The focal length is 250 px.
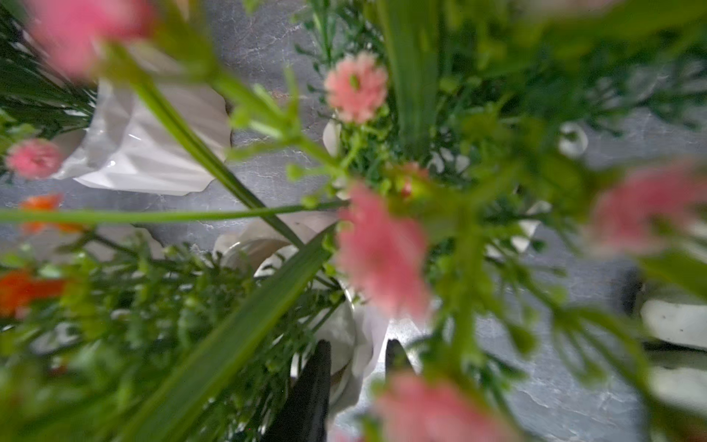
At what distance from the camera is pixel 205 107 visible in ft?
0.56

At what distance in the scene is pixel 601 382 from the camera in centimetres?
14.0

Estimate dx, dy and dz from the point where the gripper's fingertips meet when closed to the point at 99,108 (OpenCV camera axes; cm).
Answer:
(-12.6, -9.9, 2.6)

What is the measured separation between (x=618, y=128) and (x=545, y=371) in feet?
0.45

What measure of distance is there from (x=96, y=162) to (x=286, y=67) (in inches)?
5.02

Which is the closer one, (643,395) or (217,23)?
(643,395)

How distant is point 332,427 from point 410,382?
0.587ft

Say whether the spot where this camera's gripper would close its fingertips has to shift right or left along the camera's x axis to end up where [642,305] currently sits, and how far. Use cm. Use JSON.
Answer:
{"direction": "right", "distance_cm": 15.1}

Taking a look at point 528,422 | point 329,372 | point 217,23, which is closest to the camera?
point 329,372

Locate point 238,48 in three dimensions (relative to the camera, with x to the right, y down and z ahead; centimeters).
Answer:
(-9.2, -12.2, 19.5)

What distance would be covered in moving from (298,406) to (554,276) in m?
0.16

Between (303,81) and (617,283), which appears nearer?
(617,283)

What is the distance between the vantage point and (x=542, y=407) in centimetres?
14.7

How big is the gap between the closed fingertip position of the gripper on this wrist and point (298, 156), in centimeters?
13.4

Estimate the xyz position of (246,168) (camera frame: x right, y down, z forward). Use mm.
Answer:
(-85, -34, 194)

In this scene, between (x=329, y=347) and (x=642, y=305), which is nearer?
(x=329, y=347)

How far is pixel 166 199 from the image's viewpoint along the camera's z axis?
212mm

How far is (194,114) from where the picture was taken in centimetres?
16.2

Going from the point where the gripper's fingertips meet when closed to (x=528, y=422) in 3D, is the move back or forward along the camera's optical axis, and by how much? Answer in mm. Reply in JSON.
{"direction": "forward", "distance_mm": 54}

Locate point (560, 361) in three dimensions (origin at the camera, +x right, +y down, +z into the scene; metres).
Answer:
(0.121, 0.081, 0.146)

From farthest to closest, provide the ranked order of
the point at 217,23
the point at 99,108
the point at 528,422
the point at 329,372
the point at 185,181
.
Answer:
1. the point at 217,23
2. the point at 185,181
3. the point at 528,422
4. the point at 99,108
5. the point at 329,372

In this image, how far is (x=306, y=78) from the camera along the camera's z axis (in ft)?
0.60

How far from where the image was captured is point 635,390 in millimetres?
132

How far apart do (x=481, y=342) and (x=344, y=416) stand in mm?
105

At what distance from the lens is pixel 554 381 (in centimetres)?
14.6

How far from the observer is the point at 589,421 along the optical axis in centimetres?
14.2

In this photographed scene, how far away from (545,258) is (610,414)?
8.8cm
